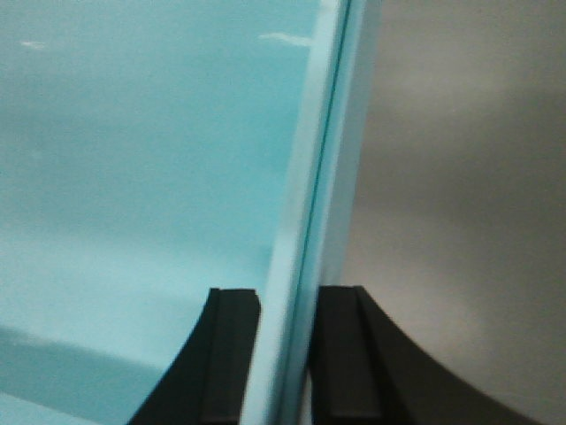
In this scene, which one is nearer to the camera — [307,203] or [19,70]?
[307,203]

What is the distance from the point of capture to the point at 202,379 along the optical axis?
0.247 ft

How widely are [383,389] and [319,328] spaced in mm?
17

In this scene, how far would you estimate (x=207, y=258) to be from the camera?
0.660ft

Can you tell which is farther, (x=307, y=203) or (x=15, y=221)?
(x=15, y=221)

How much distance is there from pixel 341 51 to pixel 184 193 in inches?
4.33

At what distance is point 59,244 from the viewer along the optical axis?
212 millimetres

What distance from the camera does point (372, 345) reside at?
0.283ft

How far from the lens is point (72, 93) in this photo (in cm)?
22.0

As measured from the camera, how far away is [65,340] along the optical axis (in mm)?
206

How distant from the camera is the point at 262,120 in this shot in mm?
203

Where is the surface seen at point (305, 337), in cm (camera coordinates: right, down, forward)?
(0.4, 2.8, 8.7)

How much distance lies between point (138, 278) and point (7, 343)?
0.239 feet

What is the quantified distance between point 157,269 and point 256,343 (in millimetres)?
126

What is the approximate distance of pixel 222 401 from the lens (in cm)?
7.1

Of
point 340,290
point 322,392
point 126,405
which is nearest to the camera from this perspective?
point 322,392

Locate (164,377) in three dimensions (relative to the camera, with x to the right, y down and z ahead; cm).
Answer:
(-2.1, 3.1, 7.6)

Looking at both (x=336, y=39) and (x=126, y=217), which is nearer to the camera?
(x=336, y=39)

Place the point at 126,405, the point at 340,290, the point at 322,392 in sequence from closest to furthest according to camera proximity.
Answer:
the point at 322,392 < the point at 340,290 < the point at 126,405

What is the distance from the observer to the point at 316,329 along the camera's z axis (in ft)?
0.294

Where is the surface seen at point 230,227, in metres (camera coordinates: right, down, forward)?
(-0.025, 0.014, 0.205)

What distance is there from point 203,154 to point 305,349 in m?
0.138
